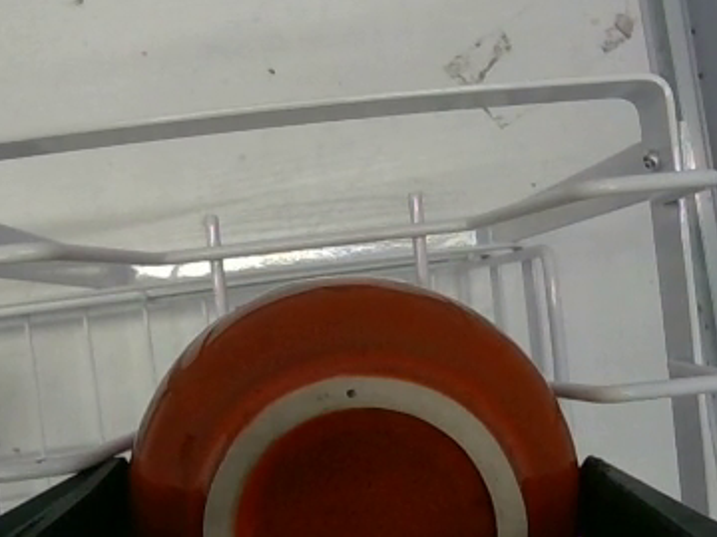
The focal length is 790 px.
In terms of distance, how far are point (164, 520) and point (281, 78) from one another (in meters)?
0.318

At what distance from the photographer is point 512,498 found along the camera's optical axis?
122 millimetres

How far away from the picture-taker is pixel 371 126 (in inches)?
16.19

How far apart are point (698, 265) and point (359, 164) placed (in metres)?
0.196

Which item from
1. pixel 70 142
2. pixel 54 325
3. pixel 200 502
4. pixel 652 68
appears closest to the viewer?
pixel 200 502

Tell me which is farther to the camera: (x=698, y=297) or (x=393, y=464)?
(x=698, y=297)

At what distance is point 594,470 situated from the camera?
131mm

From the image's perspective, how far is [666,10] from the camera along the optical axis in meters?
0.436

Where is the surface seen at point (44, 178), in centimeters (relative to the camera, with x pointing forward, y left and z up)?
(39.7, 15.7, 4.5)

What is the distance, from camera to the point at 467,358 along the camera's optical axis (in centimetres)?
12.7

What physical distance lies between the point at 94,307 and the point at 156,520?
0.955 ft

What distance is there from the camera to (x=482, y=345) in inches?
5.10

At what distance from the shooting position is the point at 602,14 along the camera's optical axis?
42.4 cm

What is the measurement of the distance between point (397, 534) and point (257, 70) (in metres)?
0.326

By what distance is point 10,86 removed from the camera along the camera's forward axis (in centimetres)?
39.9

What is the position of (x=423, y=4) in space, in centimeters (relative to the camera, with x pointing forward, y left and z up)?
(41.7, -3.3, 13.4)

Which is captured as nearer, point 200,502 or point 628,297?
point 200,502

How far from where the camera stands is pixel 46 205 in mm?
396

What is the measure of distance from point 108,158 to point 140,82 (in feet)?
0.135

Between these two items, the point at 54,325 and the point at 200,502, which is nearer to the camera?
the point at 200,502

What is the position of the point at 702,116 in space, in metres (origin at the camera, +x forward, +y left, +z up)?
(0.447, -0.192, 0.084)

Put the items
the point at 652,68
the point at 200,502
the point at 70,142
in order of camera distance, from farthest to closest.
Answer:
1. the point at 652,68
2. the point at 70,142
3. the point at 200,502

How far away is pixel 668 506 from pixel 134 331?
32.8 cm
